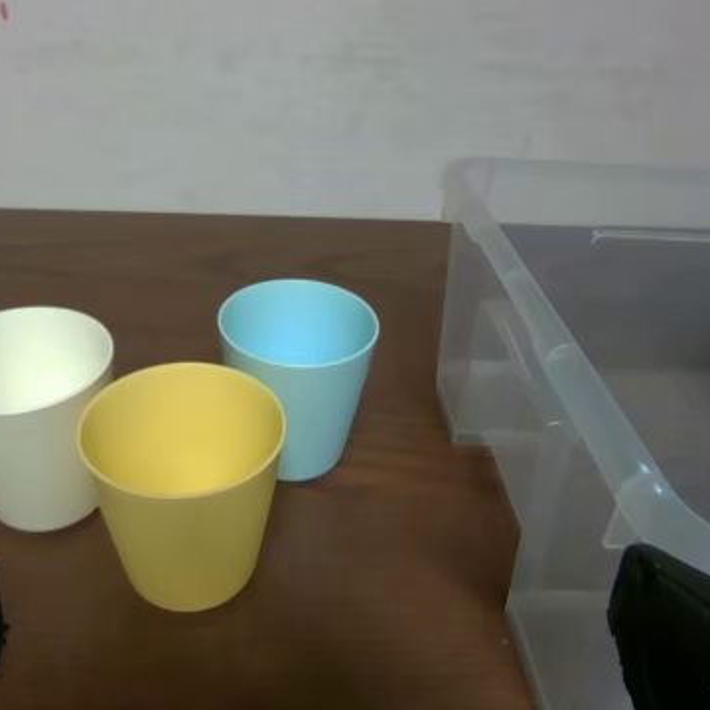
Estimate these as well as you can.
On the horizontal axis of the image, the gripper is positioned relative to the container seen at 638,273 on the left.
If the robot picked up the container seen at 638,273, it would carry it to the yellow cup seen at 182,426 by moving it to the left in the frame.
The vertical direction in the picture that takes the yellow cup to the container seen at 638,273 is up.
